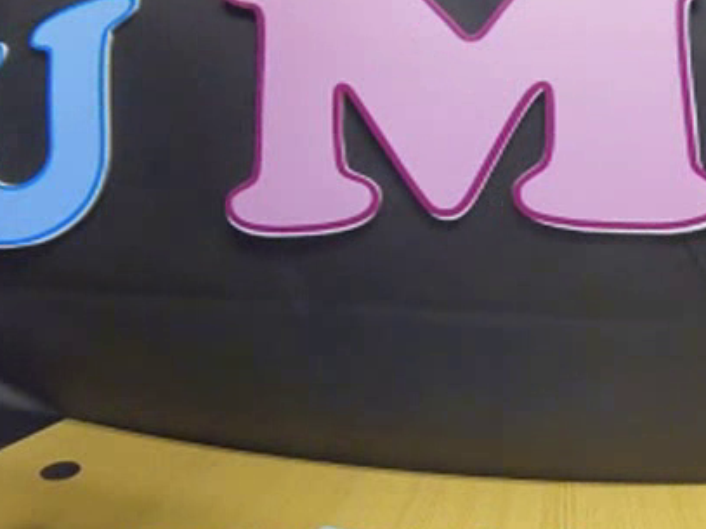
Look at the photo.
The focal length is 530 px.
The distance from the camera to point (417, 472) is 53.1 cm.
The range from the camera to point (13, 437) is 54.4 cm.
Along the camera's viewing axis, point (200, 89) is 36.7 cm out.
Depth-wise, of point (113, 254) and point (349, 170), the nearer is point (349, 170).
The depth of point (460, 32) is 30.1 cm.
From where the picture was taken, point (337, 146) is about 36.1 cm away.
